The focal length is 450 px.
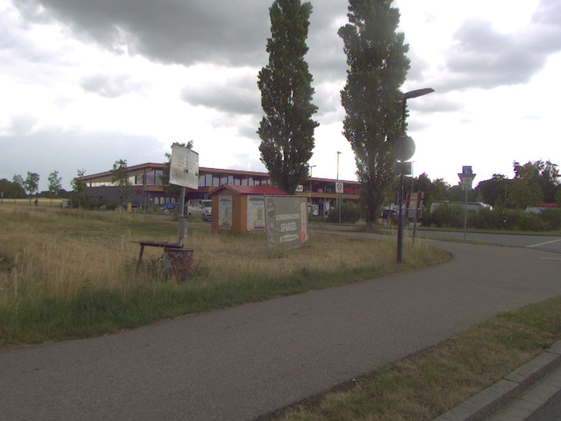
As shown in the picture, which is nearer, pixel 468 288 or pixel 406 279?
pixel 468 288

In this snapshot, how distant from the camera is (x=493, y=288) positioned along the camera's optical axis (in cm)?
841

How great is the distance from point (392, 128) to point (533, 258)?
487 inches

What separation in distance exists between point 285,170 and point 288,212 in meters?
14.7

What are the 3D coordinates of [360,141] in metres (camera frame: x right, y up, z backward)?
(4.26, 3.58, -24.48)

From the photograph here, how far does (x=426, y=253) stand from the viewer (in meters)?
12.6

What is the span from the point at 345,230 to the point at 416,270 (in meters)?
13.5

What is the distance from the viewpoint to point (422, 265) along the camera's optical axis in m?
11.4

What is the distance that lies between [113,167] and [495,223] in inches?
1525

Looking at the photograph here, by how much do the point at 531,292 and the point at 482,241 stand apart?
12.0 metres

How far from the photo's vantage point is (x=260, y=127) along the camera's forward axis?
102 feet

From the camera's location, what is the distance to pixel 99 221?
101ft

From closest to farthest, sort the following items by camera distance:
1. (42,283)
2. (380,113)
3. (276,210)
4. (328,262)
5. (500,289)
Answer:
(42,283) < (500,289) < (328,262) < (276,210) < (380,113)

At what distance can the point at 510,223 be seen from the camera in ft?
108

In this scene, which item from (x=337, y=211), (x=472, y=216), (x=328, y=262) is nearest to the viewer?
(x=328, y=262)

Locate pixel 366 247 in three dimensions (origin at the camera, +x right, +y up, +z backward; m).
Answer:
(2.89, -1.21, -15.44)

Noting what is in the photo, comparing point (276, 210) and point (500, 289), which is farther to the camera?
point (276, 210)

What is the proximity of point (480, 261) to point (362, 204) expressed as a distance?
1301cm

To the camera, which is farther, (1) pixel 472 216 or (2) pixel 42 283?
(1) pixel 472 216

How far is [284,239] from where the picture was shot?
14388mm

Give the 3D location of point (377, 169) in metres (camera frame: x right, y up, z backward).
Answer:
(5.16, 2.10, -24.57)

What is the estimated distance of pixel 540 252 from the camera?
611 inches

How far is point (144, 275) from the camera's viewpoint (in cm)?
703
